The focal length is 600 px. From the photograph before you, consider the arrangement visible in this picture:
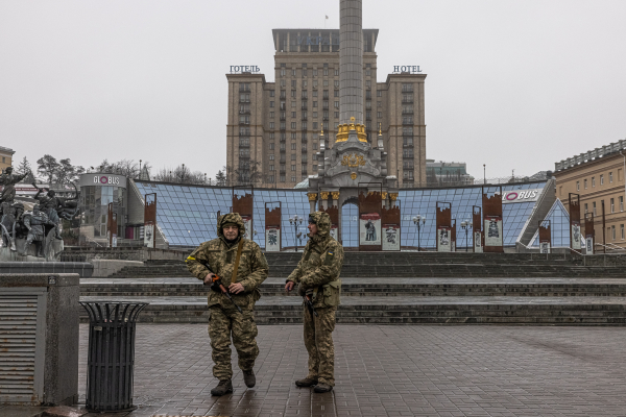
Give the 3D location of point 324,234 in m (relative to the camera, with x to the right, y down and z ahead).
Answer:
(0.13, 0.27, 6.33)

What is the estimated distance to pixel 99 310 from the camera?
5.22 metres

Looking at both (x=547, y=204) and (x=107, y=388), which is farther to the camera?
(x=547, y=204)

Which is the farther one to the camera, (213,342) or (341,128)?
(341,128)

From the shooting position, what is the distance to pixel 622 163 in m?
50.9

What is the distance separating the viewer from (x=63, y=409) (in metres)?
4.98

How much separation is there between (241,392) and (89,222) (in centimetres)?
5621

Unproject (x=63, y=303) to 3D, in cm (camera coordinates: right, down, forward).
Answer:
(-217, 83, 517)

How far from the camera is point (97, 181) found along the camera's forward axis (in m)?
57.7

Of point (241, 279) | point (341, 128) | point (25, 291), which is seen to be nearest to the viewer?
point (25, 291)

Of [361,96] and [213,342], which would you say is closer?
[213,342]

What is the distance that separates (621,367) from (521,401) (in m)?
2.70

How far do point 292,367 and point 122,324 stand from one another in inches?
110

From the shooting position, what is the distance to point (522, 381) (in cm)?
662

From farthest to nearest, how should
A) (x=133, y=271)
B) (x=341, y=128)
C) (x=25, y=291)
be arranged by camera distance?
(x=341, y=128), (x=133, y=271), (x=25, y=291)

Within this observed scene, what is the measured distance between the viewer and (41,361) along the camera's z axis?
5.00m

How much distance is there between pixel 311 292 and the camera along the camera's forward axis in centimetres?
623

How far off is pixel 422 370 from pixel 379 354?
124cm

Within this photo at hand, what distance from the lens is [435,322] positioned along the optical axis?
1256 cm

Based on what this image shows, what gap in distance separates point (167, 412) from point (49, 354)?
1.11 meters

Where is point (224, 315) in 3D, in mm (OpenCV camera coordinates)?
(-874, 1061, 5910)

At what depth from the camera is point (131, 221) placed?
59000mm

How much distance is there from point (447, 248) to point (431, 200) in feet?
93.9
